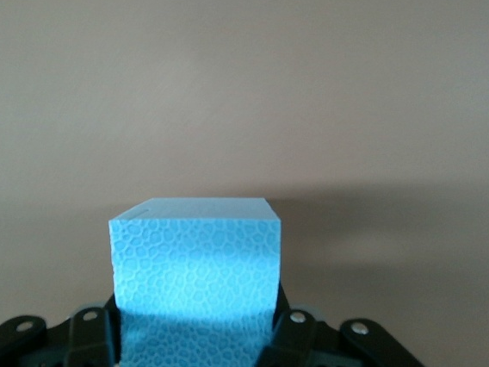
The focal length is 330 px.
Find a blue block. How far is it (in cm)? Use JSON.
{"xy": [195, 261], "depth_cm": 11.2}
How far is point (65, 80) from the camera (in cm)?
22.0
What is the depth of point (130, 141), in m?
0.219
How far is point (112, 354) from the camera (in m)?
0.095
